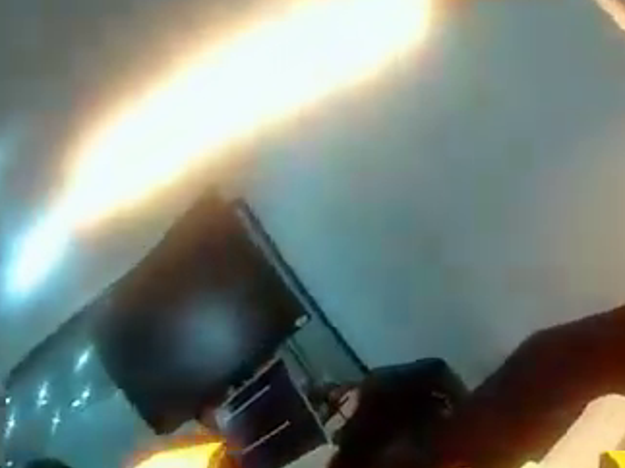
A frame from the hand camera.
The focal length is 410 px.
the spot at pixel (604, 258) distance to camera: 62.7 centimeters
extra camera distance the spot at pixel (531, 314) compared to the spot at pixel (418, 449): 14.8 centimeters
the spot at pixel (144, 246) depth from viewpoint: 265.1 centimeters
sensor-to-spot at pixel (349, 118) distance: 118.9 centimeters
Euclidean distance the spot at pixel (144, 246) to the spot at pixel (531, 314): 244.7 centimeters
the spot at pixel (463, 215) camera distance: 96.9 centimeters
